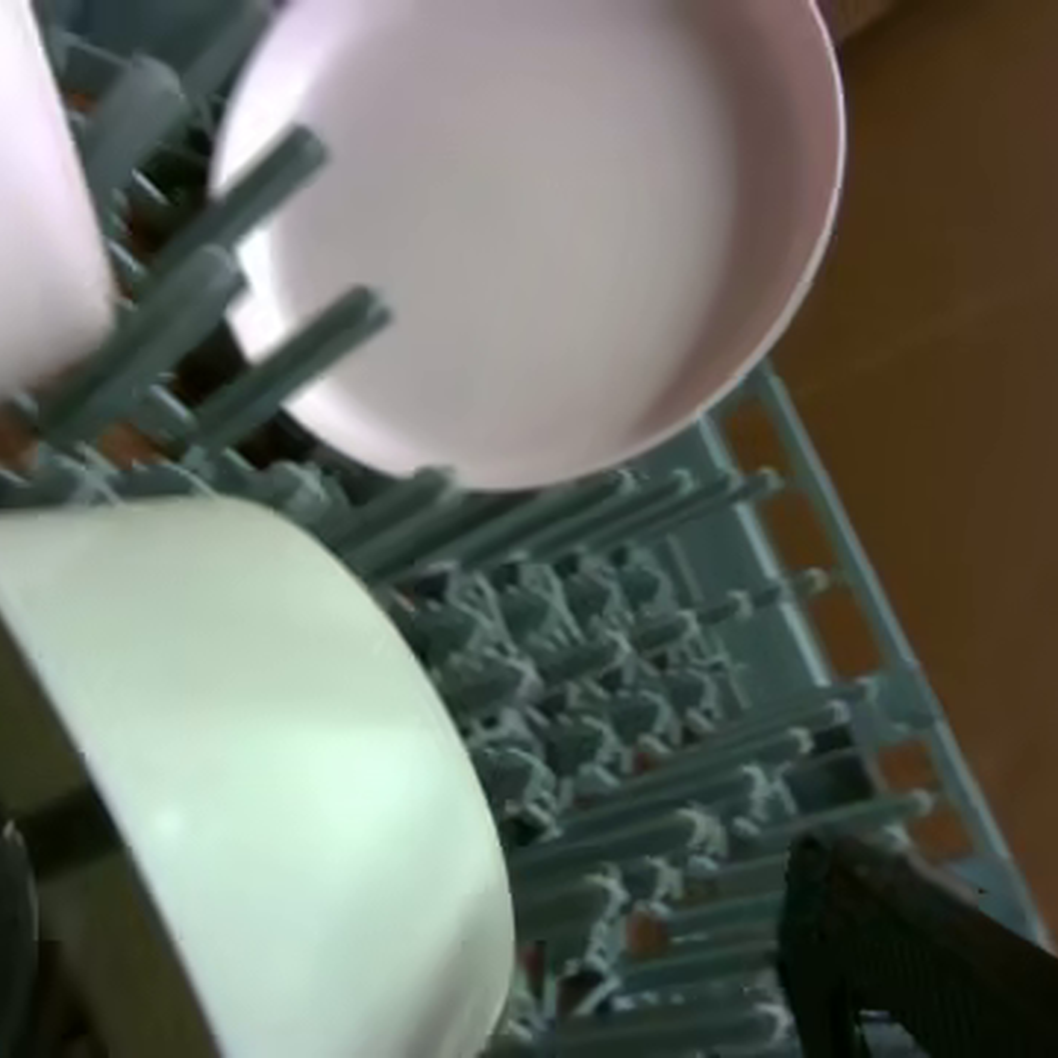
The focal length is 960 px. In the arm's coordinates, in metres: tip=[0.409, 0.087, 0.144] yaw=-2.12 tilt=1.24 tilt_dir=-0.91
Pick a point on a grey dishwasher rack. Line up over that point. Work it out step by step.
Grey dishwasher rack: at (709, 733)
Where the gripper would land: (148, 952)
Gap right in the image ≈ 0.328 m
Gap up in the image ≈ 0.169 m
Image right, in the arm's axes = (cos(yaw), sin(yaw)) = (cos(-2.12), sin(-2.12)) = (-0.522, -0.853)
Image up, in the arm's axes = (-sin(yaw), cos(yaw)) = (0.853, -0.522)
Move = gap right × image right + gap up × image up = 0.328 × (-0.522, -0.853) + 0.169 × (0.853, -0.522) = (-0.027, -0.368) m
New position = tip + move = (0.409, 0.087) + (-0.027, -0.368) = (0.382, -0.281) m
Length of the move = √((-0.027)² + (-0.368)²) = 0.369 m
Lined up already (within 0.02 m)? 0.369 ≥ 0.02, so no
